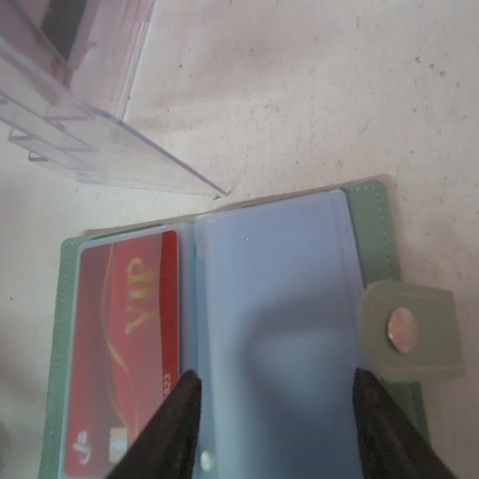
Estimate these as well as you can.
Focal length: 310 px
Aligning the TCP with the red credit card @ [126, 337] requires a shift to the left.
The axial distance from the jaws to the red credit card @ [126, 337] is 3 centimeters.
